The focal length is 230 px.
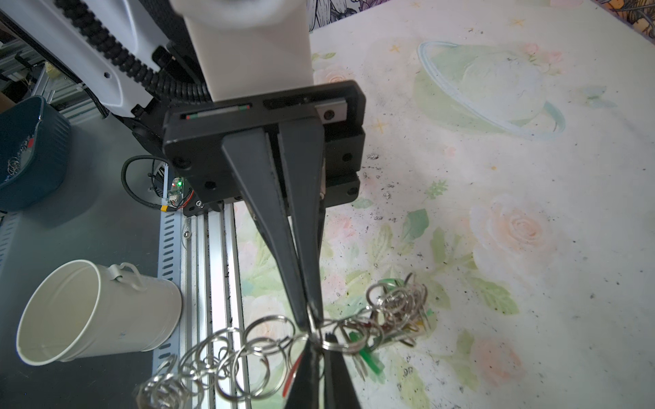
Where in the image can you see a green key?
(367, 357)

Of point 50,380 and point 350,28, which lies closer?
point 50,380

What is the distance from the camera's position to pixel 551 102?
1.145ft

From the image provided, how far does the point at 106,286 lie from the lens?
0.789 feet

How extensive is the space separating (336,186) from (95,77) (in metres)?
0.297

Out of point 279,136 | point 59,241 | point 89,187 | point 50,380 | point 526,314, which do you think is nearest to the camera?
point 279,136

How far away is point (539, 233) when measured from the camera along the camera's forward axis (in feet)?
0.931

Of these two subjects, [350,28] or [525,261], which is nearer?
[525,261]

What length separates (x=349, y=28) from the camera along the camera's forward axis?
0.509 metres

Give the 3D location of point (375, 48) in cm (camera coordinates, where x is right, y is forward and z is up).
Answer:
(11.1, 46.6, 31.9)

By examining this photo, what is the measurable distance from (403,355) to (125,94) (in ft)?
1.370

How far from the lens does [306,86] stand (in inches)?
4.87

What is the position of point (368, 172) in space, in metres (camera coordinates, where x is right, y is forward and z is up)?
(0.074, 0.361, 0.064)

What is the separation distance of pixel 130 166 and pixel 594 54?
2.770ft

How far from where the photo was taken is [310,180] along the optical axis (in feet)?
0.324

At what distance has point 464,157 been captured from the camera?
34.1cm

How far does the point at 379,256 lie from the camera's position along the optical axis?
0.309 metres

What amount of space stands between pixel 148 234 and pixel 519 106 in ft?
2.090
